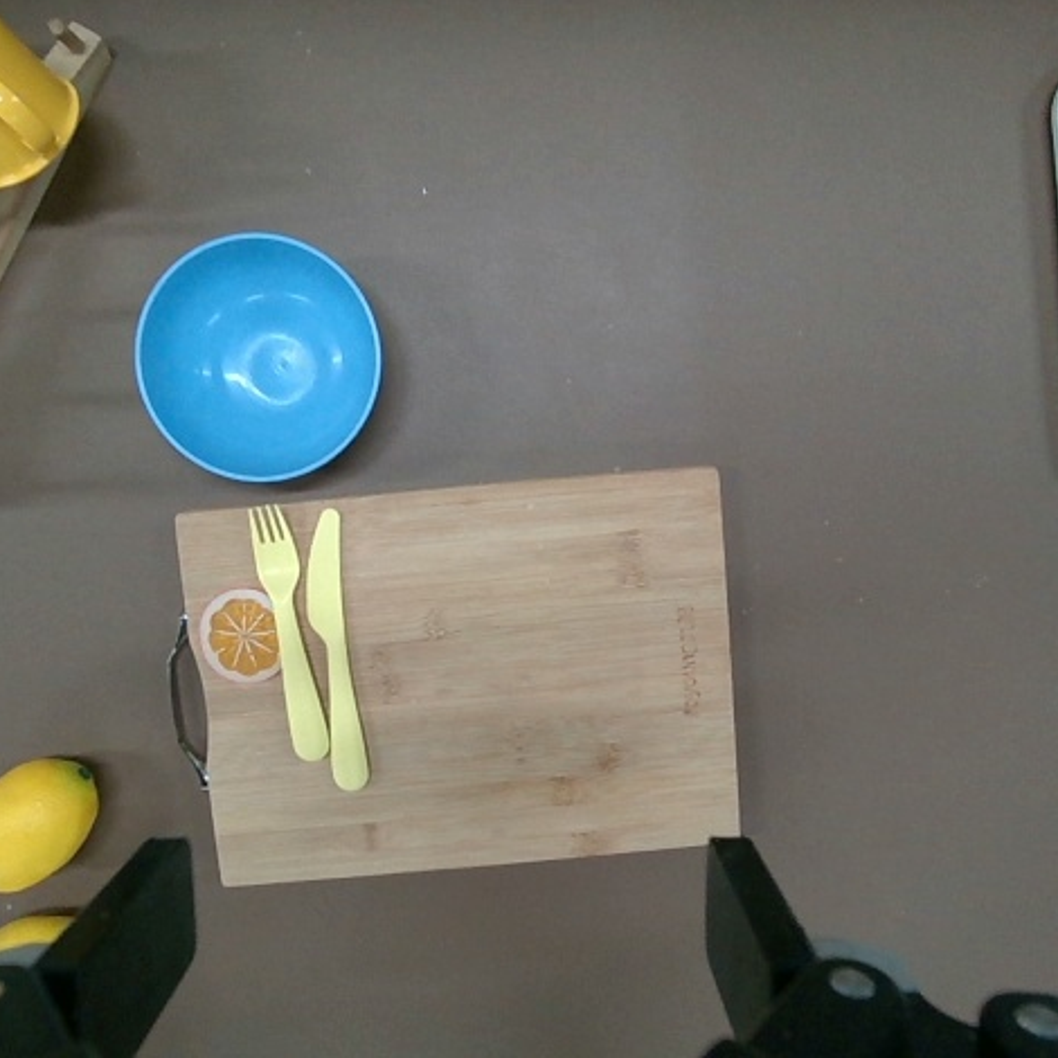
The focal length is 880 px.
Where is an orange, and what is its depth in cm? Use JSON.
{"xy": [237, 624], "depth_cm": 52.7}
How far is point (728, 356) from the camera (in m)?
0.532
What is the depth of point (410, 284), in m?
0.525
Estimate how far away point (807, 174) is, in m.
0.522
